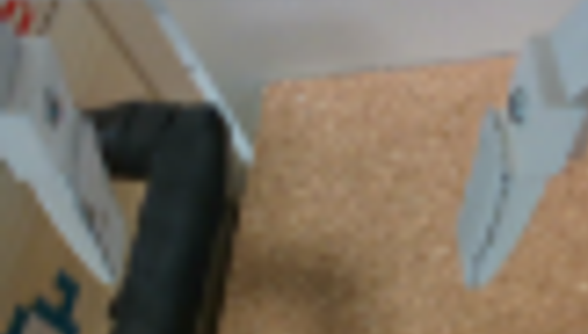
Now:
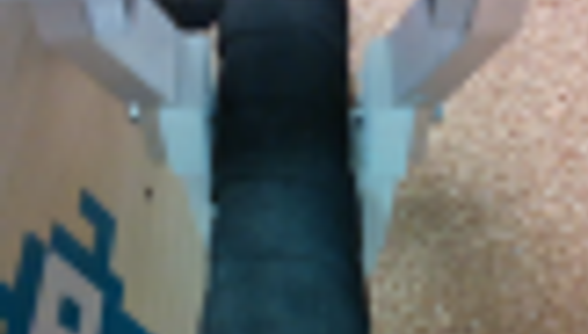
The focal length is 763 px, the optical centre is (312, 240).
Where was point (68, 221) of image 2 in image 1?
[47, 291]
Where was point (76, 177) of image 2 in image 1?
[56, 263]
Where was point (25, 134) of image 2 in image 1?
[25, 243]
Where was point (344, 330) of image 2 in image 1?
out of view
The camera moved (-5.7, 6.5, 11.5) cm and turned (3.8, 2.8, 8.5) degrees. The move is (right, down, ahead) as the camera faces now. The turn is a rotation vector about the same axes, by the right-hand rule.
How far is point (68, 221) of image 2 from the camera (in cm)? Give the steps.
In image 1: (47, 291)
Lens distortion: small
Corrected for the turn = (47, 291) rotated by (-3.8, -2.8, -8.5) degrees = (17, 386)
Disparity in y = 386 - 221 = 165 px
Pixels from centre = 386 - 240 = 146 px
Depth = (focal length × move down - pixels from centre × move ahead) / disparity = (763 × 6.5 - 146 × 11.5) / 165 = (4959.5 - 1679) / 165 = 3280.5 / 165 = 19.9 cm
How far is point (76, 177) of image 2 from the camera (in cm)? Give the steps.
In image 1: (56, 263)
Lens distortion: small
Corrected for the turn = (56, 263) rotated by (-3.8, -2.8, -8.5) degrees = (22, 356)
Disparity in y = 356 - 177 = 179 px
Pixels from centre = 356 - 240 = 116 px
Depth = (focal length × move down - pixels from centre × move ahead) / disparity = (763 × 6.5 - 116 × 11.5) / 179 = (4959.5 - 1334) / 179 = 3625.5 / 179 = 20.3 cm
